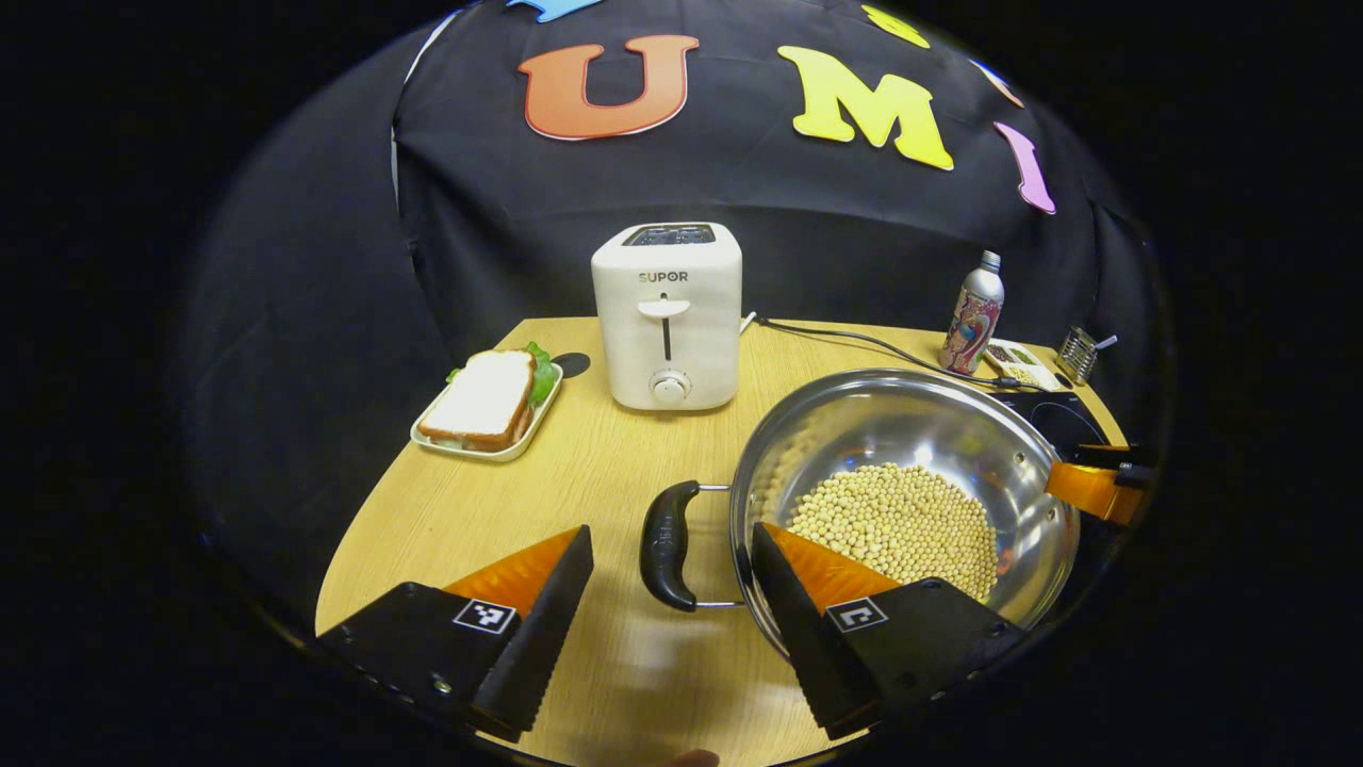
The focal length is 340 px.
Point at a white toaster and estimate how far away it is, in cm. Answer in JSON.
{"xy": [669, 264], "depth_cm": 22.3}
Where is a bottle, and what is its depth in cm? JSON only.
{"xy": [963, 337], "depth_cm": 31.2}
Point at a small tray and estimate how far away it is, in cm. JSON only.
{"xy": [513, 451], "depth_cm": 24.9}
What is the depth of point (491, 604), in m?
0.07
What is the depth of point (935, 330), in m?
0.57
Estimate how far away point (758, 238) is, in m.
0.49
